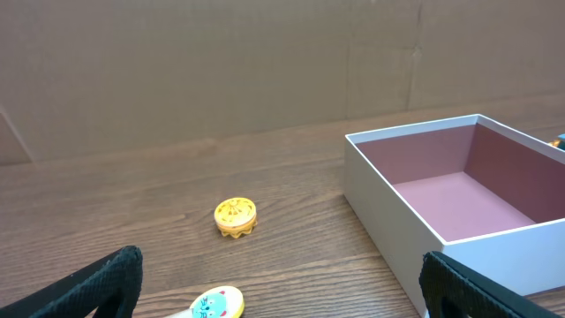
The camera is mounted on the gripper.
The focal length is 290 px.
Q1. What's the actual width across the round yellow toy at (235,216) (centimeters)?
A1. 5.0 centimeters.

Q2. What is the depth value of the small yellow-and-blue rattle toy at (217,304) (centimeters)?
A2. 25.1 centimeters.

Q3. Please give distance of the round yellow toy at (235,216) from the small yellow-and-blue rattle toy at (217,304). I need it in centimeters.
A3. 10.8 centimeters.

